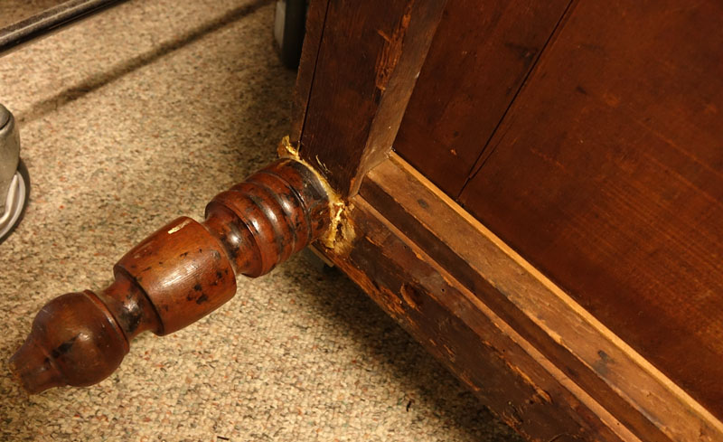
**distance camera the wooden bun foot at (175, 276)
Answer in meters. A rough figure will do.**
0.46

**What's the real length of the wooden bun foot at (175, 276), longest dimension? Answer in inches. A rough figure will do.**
9

